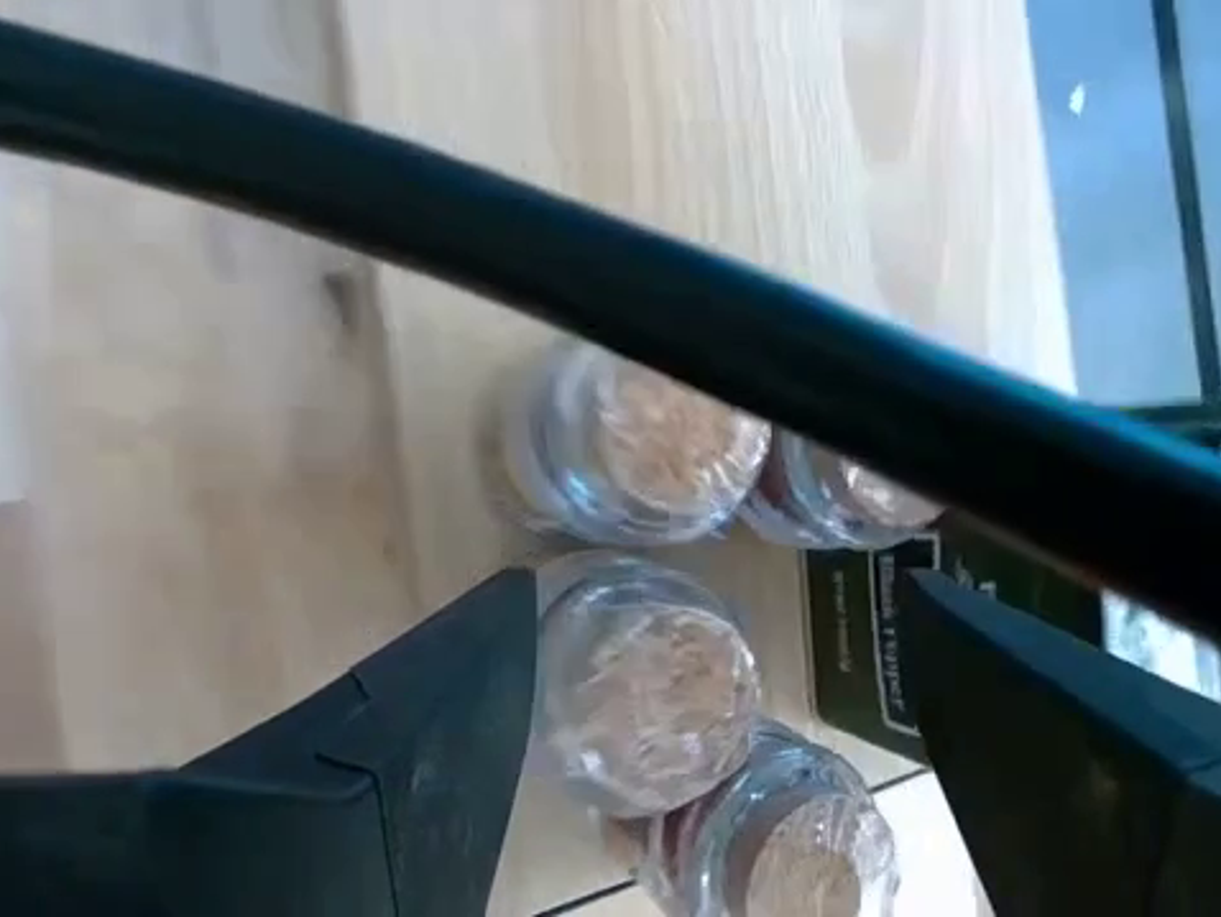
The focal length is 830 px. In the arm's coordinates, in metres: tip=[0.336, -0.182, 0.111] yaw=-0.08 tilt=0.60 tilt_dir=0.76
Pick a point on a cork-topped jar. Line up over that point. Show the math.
Cork-topped jar: pixel (624, 461)
Going straight down, the gripper lands at: (658, 589)
Error right in the image ≈ -0.005 m
Error up in the image ≈ 0.020 m
Image right, in the arm's axes = (cos(yaw), sin(yaw)) = (cos(-0.08), sin(-0.08)) = (0.997, -0.080)
Image up, in the arm's axes = (-sin(yaw), cos(yaw)) = (0.080, 0.997)
Move = error right * image right + error up * image up = -0.005 * (0.997, -0.080) + 0.020 * (0.080, 0.997) = (-0.003, 0.020) m
New position = tip + move = (0.336, -0.182) + (-0.003, 0.020) = (0.333, -0.162) m
Length of the move = sqrt((-0.003)^2 + 0.020^2) = 0.02022 m
Lined up before the move (within 0.02 m)? 0.02022 >= 0.02, so no
